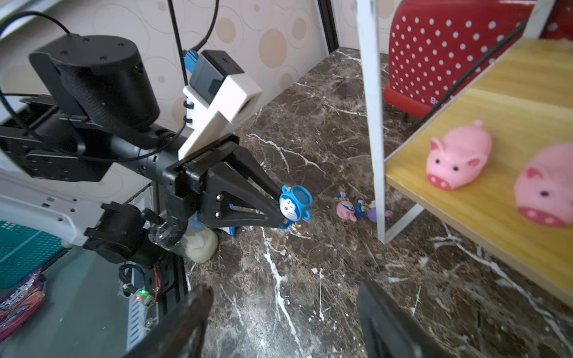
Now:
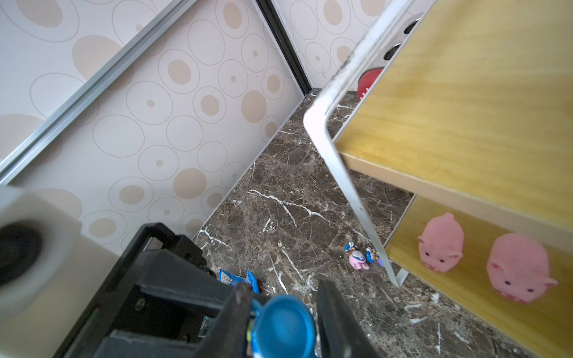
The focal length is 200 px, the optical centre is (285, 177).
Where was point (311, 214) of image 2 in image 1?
[307, 163]
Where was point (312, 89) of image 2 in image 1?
[339, 47]
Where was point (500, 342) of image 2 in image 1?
[487, 316]
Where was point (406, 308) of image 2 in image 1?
[387, 266]
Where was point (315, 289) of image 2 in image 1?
[294, 233]
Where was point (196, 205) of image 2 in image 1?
hidden
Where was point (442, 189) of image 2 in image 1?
moved
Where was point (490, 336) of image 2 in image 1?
[477, 309]
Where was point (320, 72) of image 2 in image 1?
[352, 27]
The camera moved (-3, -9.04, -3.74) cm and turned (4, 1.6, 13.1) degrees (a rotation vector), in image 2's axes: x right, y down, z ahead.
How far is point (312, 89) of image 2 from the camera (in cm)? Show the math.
Same point in image 1: (339, 47)
Lens distortion: small, but non-square pixels can throw off triangulation
Estimated depth ≈ 78.0 cm
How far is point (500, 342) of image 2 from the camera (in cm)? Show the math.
Same point in image 1: (487, 316)
Lens distortion: small, but non-square pixels can throw off triangulation
Estimated depth ≈ 25.2 cm
